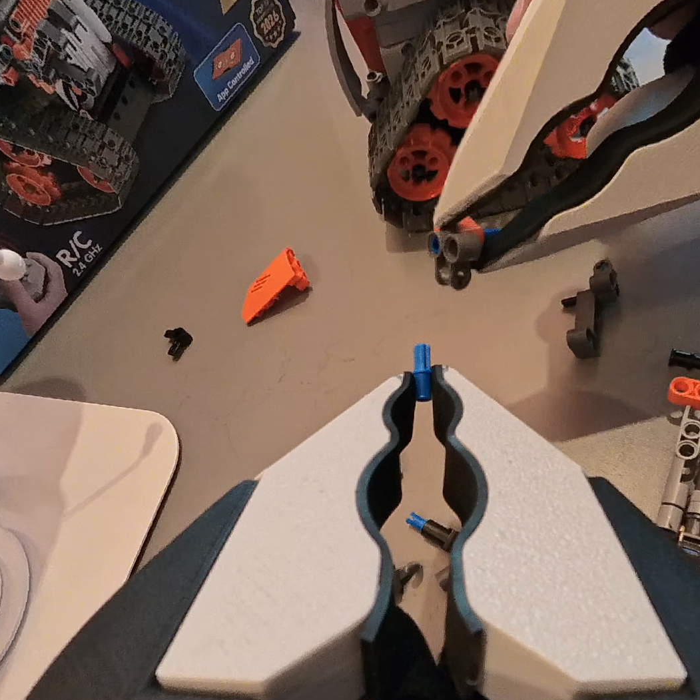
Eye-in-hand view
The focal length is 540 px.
Give me the range from the camera to the surface at (61, 275). Report lengths in centimeters.
36.0 centimeters
Give me the range from the camera to the surface at (591, 42). Report lengths in centimeters.
12.4 centimeters
Give me the range from the camera to the surface at (295, 350). Report lengths in centimeters.
27.7 centimeters
Give me the range from the camera to the surface at (633, 318). Report lengths in centimeters.
21.5 centimeters
Give me the range from the camera to the surface at (678, 124). Report lengths in centimeters.
13.0 centimeters
Give me the range from the camera to the surface at (17, 330). Report lengths in centimeters.
35.0 centimeters
depth of the surface at (651, 316)
Report lengths in centimeters.
21.2 centimeters
The surface at (61, 275) is how far from the surface at (633, 318) (centimeters)?
32.3 centimeters
